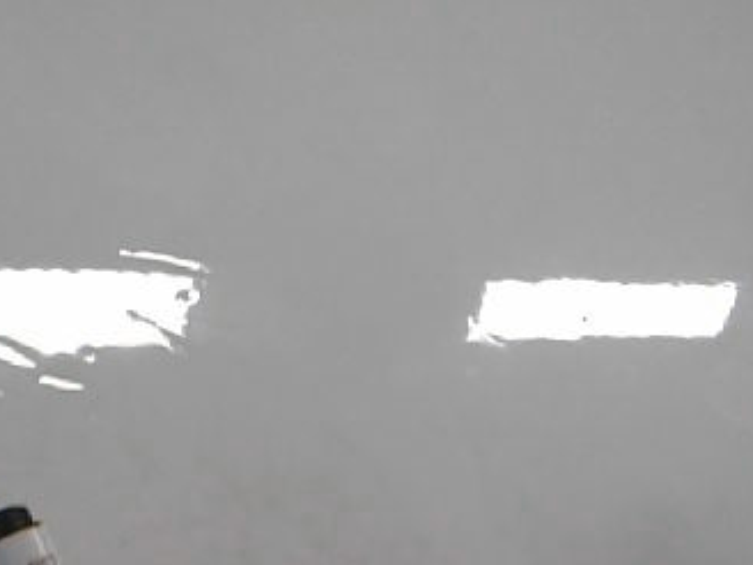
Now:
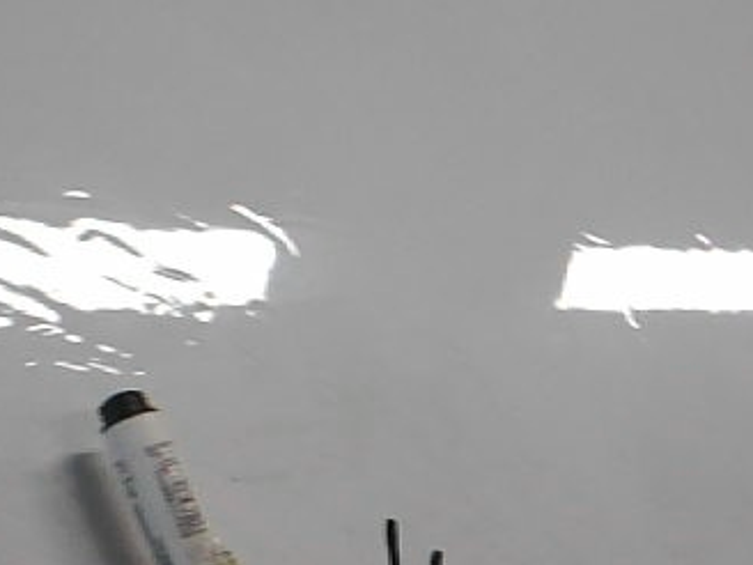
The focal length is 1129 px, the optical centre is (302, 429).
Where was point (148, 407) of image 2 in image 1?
[31, 522]
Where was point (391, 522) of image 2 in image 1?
out of view
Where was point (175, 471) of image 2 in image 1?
out of view
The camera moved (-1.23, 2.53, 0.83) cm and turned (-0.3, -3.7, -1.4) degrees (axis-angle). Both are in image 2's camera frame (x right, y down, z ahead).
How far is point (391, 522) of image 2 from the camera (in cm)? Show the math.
Same point in image 1: out of view, so can't triangulate
Estimated depth ≈ 33.4 cm
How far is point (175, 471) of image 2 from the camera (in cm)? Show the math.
Same point in image 1: out of view, so can't triangulate
Estimated depth ≈ 28.2 cm
